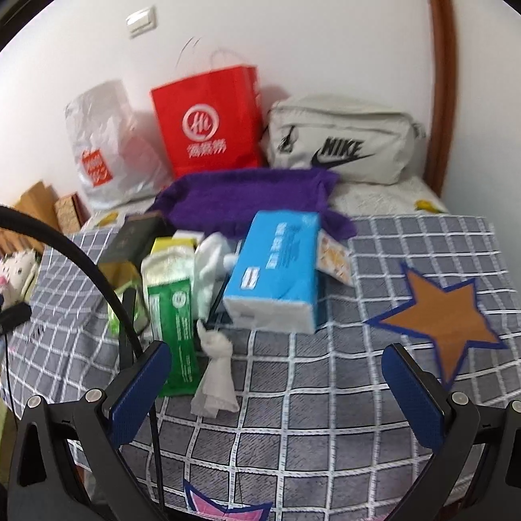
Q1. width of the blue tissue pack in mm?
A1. Approximately 88 millimeters.

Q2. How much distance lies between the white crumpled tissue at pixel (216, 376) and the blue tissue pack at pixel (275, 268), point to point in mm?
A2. Around 123 millimeters, point to point.

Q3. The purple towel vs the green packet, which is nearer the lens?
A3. Pretty sure it's the green packet.

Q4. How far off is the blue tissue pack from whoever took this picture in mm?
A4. Its depth is about 251 millimeters.

